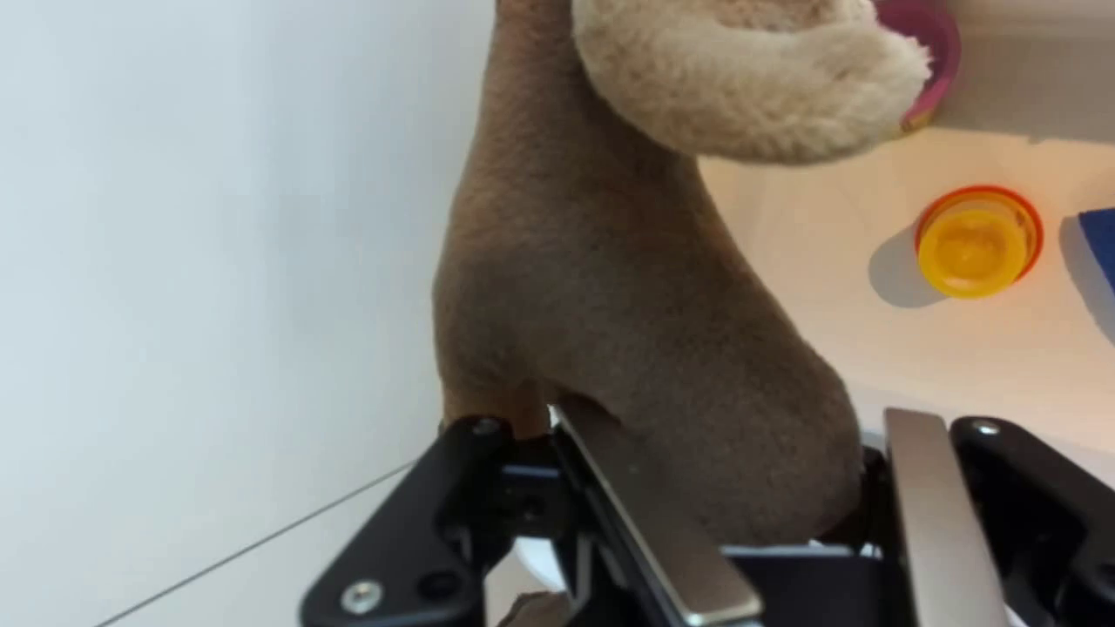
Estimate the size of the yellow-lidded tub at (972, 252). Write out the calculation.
Physical size: about 5.5 cm
Edge pixels: (979, 185), (979, 298)
Size in pixels = 298 - 185 = 113 px
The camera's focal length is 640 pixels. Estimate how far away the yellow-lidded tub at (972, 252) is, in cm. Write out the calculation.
Distance = focal length * physical size / size in pixels = 640 * 5.5 / 113 = 31.2 cm
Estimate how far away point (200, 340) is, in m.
0.516
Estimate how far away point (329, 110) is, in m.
0.552
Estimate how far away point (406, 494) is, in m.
0.102
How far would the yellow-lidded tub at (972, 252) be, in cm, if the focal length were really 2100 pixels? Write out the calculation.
Distance = focal length * physical size / size in pixels = 2100 * 5.5 / 113 = 102.2 cm
